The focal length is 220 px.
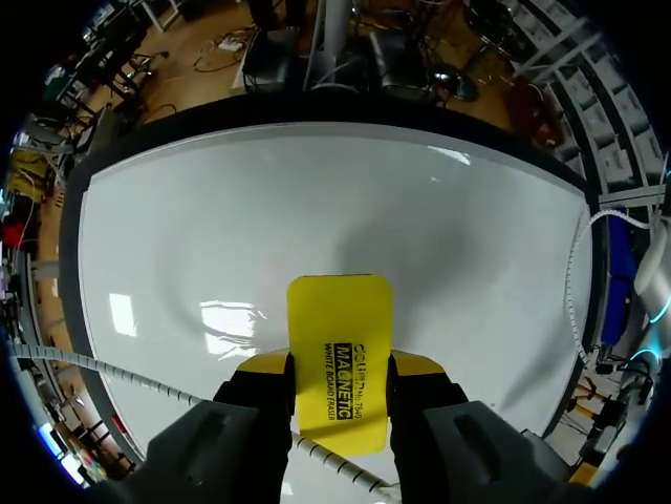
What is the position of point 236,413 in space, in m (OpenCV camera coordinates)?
(-0.031, 0.047, 0.049)

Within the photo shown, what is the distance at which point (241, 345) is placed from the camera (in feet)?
0.55

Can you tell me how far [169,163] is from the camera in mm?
160

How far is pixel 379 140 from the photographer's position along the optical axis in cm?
17.6

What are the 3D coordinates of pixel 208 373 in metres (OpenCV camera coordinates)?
(-0.129, 0.113, 0.165)

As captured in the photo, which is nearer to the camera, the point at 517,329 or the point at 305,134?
the point at 305,134

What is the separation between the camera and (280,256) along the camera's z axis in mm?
171

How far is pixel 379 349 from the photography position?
0.09 meters

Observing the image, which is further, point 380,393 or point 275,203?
point 275,203

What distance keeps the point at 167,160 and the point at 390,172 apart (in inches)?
8.84

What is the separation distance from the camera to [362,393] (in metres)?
0.09

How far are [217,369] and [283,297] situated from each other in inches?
4.01

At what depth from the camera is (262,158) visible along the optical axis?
0.551 ft

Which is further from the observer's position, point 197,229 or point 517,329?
point 517,329

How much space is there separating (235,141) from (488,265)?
0.27 m

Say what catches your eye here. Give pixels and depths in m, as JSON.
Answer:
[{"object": "eraser", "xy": [339, 352], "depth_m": 0.089}, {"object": "board", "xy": [315, 210], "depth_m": 0.172}]

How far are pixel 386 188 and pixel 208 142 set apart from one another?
0.571 ft

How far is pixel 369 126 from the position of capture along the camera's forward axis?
17.5 centimetres
